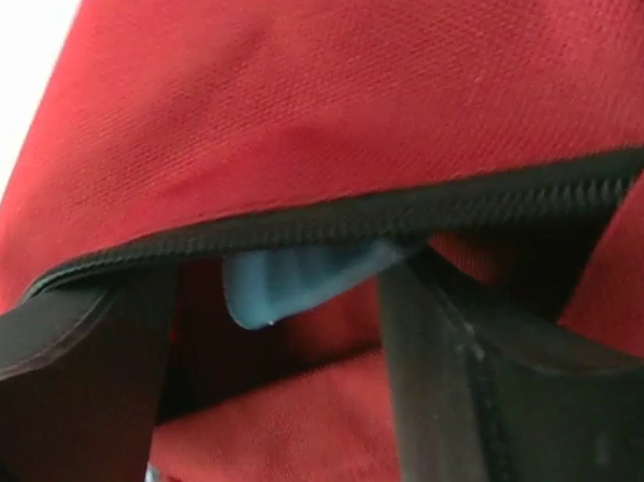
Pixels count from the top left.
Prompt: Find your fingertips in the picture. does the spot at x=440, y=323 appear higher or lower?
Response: lower

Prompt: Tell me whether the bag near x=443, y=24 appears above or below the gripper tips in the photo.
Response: above

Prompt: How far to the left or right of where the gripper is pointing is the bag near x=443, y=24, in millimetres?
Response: 33 millimetres to the right

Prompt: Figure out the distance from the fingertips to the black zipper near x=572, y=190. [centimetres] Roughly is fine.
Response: 8 centimetres

